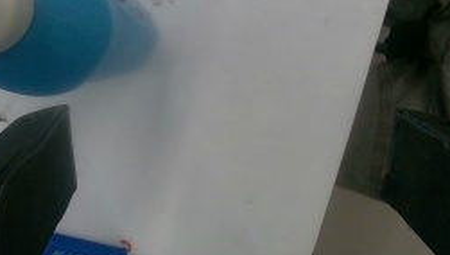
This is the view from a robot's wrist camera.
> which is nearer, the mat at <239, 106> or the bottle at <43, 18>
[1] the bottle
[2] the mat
[1]
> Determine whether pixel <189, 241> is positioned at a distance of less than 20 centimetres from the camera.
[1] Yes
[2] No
[2]
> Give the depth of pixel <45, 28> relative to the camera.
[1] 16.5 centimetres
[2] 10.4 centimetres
[2]
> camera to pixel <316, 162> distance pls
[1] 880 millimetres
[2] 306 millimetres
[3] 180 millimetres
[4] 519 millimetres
[2]
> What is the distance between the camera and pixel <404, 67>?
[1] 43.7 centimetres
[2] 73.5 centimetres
[1]
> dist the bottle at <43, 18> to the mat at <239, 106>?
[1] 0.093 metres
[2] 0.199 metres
[2]
